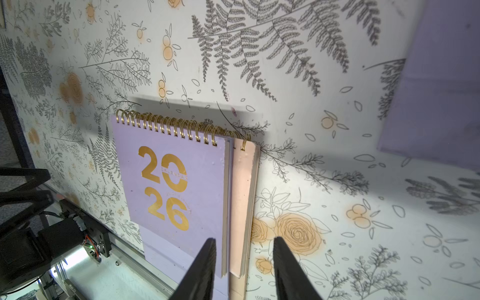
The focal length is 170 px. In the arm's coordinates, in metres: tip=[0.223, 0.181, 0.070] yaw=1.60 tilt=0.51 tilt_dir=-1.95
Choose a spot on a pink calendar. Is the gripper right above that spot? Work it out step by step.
Pink calendar: at (241, 208)
Spot straight below the gripper: (275, 195)
Gap right in the image ≈ -0.025 m
Gap up in the image ≈ -0.010 m
Image right, in the arm's axes = (cos(yaw), sin(yaw)) = (cos(1.60), sin(1.60)) = (-0.029, 1.000)
Image up, in the arm's axes = (-sin(yaw), cos(yaw)) = (-1.000, -0.029)
Move = gap right × image right + gap up × image up = -0.025 × (-0.029, 1.000) + (-0.010) × (-1.000, -0.029) = (0.011, -0.025) m
Target = tip + move = (0.223, 0.181) + (0.011, -0.025) = (0.234, 0.156) m
Length of the move = √(0.011² + (-0.025)²) = 0.027 m
Lined up (within 0.02 m)? 0.027 ≥ 0.02, so no
